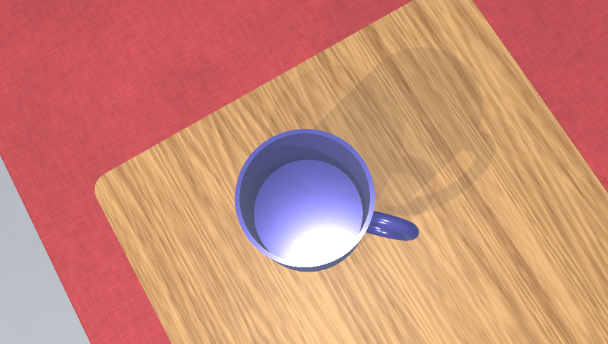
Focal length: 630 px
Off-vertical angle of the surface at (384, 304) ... 90°
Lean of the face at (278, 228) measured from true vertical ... 90°
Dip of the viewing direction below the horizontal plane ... 78°
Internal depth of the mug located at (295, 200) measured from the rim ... 7.5 centimetres
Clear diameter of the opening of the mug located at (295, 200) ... 8.3 centimetres
